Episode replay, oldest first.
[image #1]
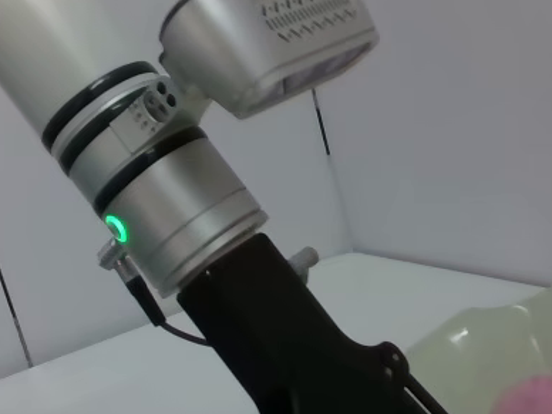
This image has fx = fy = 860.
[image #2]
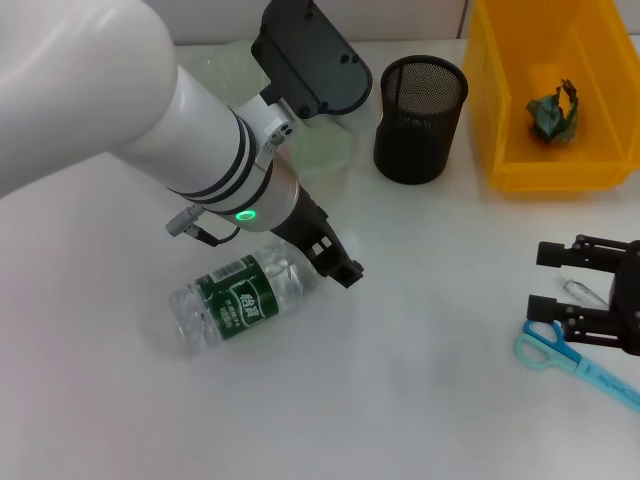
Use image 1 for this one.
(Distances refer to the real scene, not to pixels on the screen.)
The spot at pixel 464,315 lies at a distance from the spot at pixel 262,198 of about 45.5 cm.
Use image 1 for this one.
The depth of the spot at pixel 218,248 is 31.5 cm.
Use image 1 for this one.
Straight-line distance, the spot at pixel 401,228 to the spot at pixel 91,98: 65.5 cm.
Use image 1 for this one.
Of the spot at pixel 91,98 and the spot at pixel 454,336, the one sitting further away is the spot at pixel 454,336.
